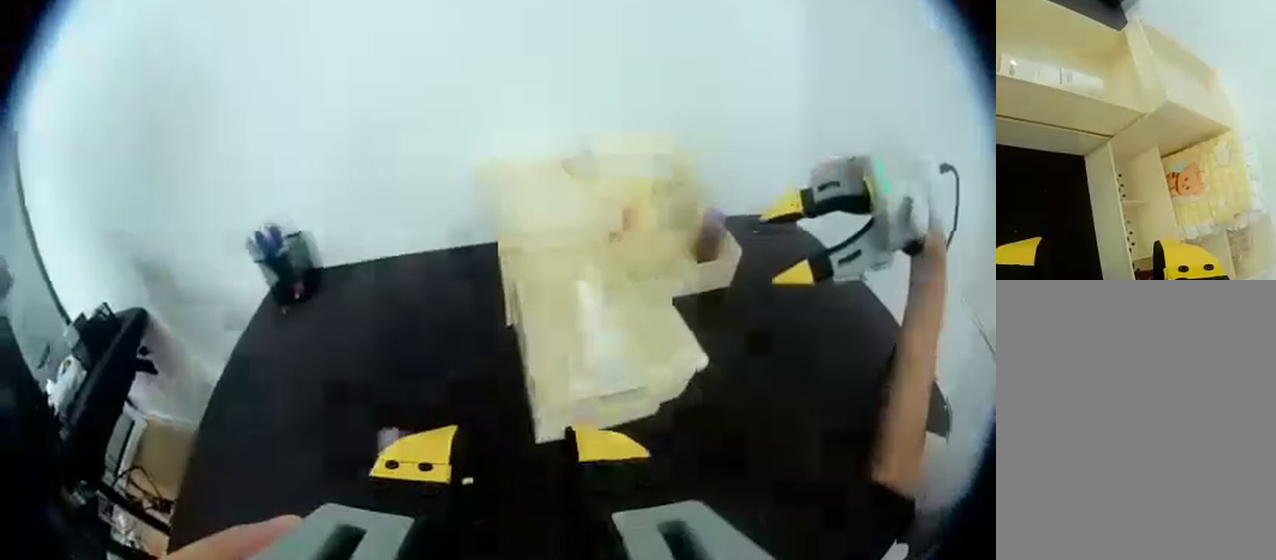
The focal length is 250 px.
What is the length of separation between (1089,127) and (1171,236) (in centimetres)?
16.3

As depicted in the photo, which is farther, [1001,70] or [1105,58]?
[1105,58]

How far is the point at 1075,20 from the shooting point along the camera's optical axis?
10.59 inches

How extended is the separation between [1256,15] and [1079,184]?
16.39 inches

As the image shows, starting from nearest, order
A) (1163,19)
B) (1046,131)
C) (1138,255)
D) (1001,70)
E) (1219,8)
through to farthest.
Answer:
(1001,70)
(1046,131)
(1138,255)
(1219,8)
(1163,19)

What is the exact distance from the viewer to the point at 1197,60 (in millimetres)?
397

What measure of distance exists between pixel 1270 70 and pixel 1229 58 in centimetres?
8.5

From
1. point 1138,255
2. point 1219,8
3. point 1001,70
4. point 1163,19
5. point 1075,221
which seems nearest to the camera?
point 1001,70

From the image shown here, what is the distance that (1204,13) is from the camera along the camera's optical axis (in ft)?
1.562

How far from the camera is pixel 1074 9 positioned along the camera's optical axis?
0.491 meters

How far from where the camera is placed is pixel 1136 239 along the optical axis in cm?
32.7

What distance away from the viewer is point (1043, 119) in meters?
0.229

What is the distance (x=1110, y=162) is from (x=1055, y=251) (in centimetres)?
11.8

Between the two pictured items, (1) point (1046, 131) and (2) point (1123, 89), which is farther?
(2) point (1123, 89)

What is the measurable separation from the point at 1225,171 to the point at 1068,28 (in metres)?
0.264

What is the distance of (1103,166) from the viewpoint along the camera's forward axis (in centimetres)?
30.0

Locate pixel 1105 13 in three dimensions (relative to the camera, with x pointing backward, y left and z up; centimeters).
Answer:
(-58.3, 6.9, 31.7)

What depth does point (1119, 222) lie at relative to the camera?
0.265 m

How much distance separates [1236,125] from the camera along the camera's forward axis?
397 millimetres

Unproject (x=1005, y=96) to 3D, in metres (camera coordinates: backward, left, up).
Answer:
(-0.183, 0.104, 0.034)

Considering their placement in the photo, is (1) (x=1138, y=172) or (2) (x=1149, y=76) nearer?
(2) (x=1149, y=76)

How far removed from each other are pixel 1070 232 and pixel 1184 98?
196 millimetres

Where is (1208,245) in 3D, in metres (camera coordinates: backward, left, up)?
(-0.312, -0.099, -0.141)
